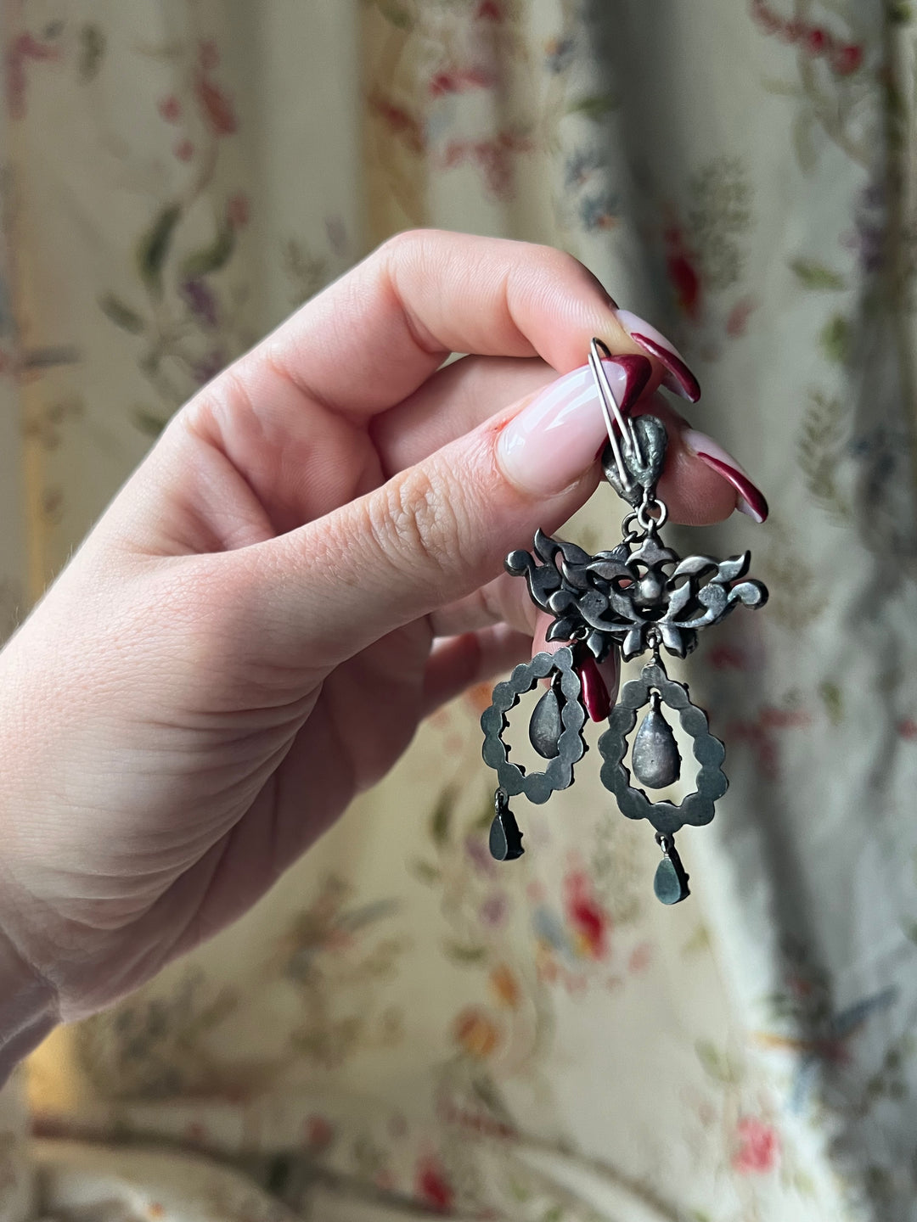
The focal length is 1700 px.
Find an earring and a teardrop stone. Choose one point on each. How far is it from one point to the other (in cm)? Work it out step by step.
Earring: at (627, 624), depth ≈ 22.8 cm
Teardrop stone: at (655, 750), depth ≈ 22.3 cm
Offset in the image plane ≈ 1.7 cm
Depth offset = 22.8 - 22.3 = 0.5 cm
Straight-line distance = √(offset in the image plane² + depth offset²) = √(1.7² + 0.5²) = 1.8 cm
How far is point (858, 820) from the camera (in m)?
0.341
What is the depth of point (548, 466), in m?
0.227
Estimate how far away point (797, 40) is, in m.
0.336
